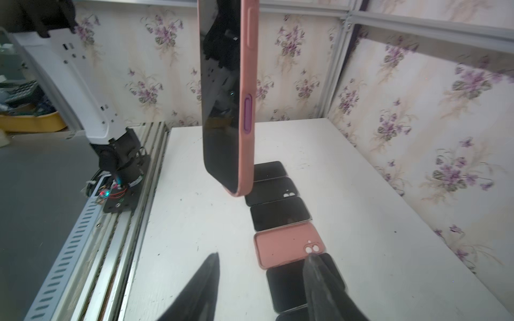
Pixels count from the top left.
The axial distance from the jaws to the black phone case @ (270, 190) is 36.5 cm.
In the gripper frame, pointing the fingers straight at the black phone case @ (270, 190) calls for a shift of 3.3 cm to the right and 22.2 cm down.
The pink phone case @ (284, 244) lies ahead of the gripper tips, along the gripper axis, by 22.3 cm.
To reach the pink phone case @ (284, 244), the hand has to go right.
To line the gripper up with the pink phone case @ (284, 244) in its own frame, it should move 5.8 cm to the right and 26.1 cm down.
